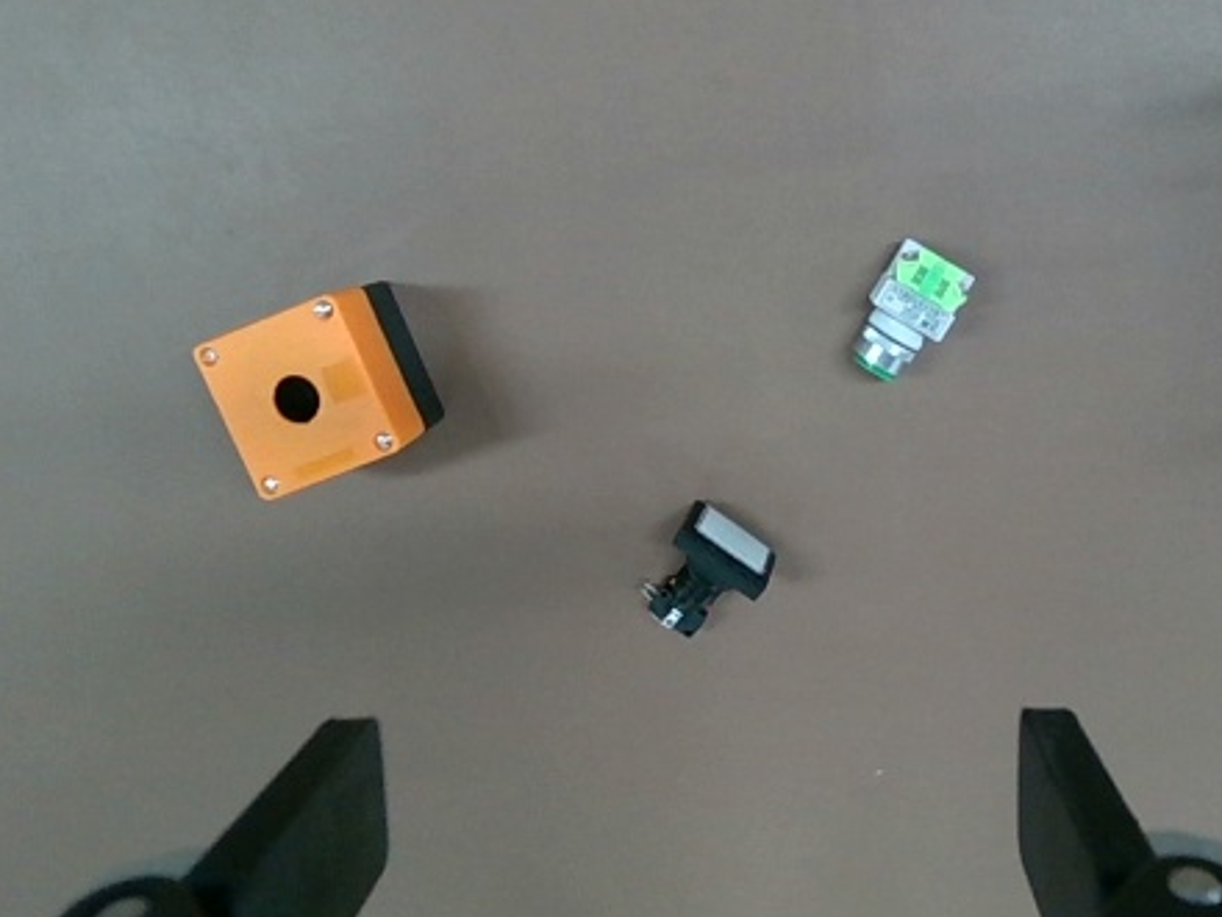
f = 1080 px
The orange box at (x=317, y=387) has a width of 9 centimetres.
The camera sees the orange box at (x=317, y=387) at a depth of 48 centimetres.
